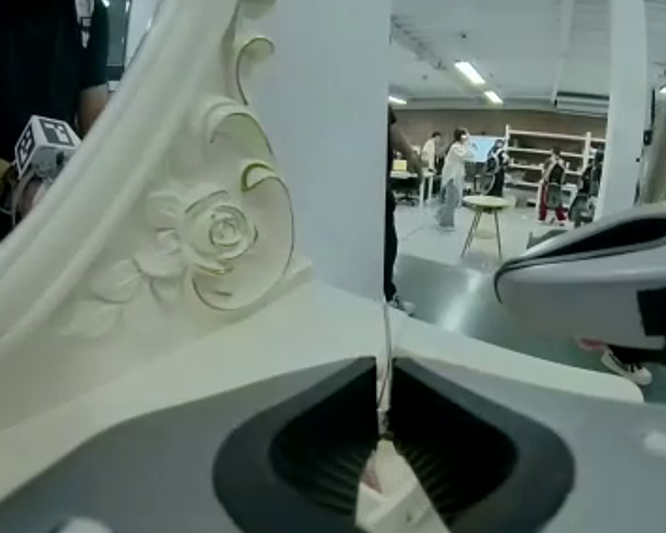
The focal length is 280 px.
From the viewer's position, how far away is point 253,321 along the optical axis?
287 mm

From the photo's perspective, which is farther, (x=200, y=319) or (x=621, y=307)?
(x=200, y=319)

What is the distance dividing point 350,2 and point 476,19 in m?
2.976

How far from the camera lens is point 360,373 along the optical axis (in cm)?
9.9

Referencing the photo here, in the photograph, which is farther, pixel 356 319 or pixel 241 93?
pixel 356 319

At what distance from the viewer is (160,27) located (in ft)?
0.492

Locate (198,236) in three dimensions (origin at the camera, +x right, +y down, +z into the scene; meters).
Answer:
(-0.105, -0.021, 0.216)

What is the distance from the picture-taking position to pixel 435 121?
3.606 m

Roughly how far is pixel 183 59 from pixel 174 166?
0.078m

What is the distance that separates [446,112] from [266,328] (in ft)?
14.147

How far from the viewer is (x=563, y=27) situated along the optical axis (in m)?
1.581

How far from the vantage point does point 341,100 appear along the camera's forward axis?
38.2 cm

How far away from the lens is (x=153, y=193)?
7.46 inches

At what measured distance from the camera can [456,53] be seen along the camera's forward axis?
8.664 feet

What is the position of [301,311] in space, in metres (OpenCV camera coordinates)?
(-0.033, 0.048, 0.305)

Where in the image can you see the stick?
(380, 370)

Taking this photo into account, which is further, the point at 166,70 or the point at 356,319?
the point at 356,319

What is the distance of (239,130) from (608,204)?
224.5 cm
